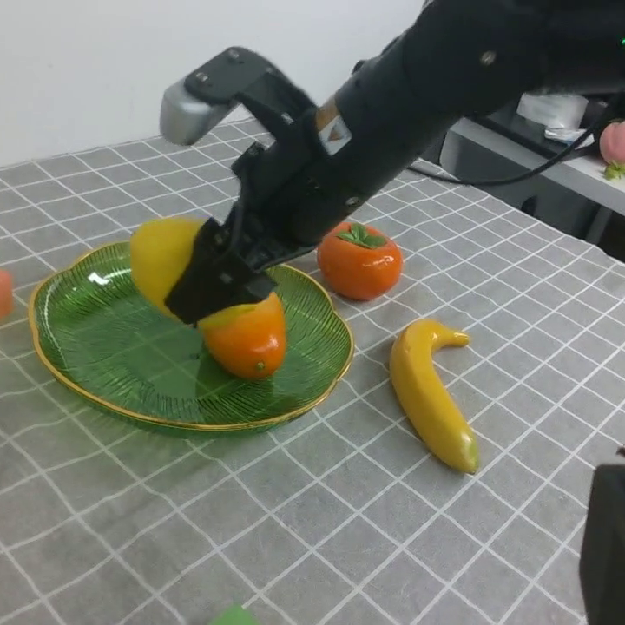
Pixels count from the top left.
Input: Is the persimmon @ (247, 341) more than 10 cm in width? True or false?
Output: False.
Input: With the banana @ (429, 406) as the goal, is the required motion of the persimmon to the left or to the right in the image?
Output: Right.
